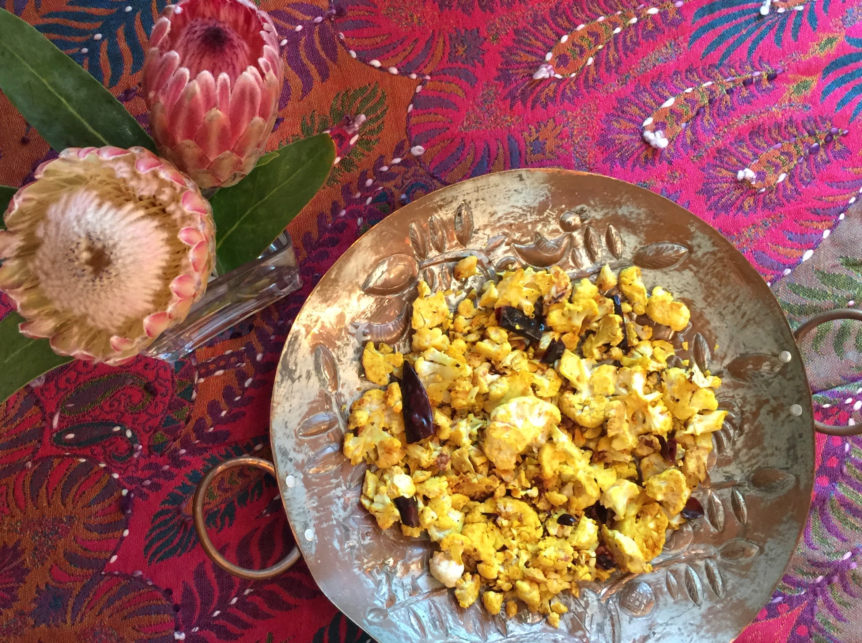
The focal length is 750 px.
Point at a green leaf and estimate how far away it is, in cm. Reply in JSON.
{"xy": [268, 201], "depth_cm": 31.2}
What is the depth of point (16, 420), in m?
0.427
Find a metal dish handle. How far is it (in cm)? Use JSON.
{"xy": [203, 528], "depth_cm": 40.3}
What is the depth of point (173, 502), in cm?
43.3
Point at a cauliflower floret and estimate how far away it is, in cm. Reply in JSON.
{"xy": [517, 428], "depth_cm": 39.7}
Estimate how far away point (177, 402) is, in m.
0.434
